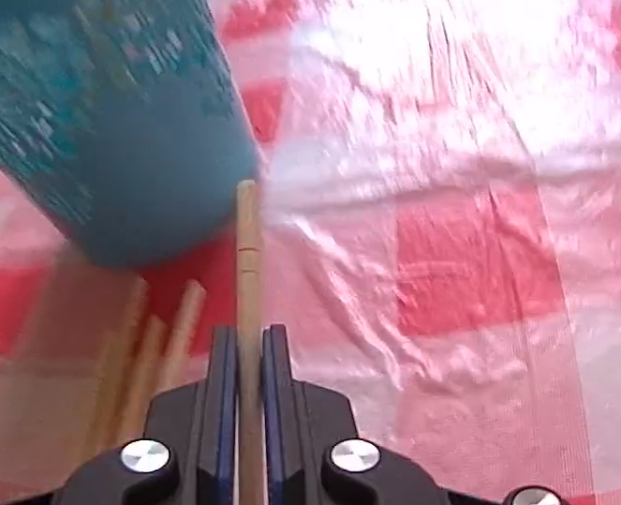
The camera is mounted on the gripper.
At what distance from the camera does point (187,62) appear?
Around 19.5 cm
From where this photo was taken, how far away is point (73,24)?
Around 15.5 cm
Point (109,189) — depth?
Around 20.4 cm
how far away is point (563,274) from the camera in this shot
Around 17.4 cm
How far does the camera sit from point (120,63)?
Around 17.3 cm
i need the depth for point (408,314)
Around 18.6 cm
